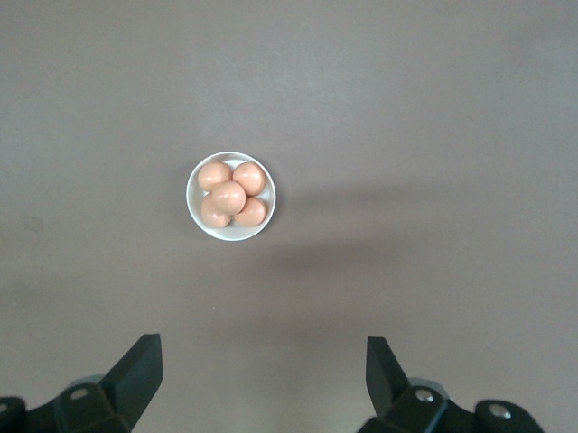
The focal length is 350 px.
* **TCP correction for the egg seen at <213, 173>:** 87 mm left, 83 mm up
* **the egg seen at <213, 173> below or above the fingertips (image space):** above
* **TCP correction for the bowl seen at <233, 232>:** 66 mm left, 3 mm up
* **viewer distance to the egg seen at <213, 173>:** 455 mm
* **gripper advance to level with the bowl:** 323 mm
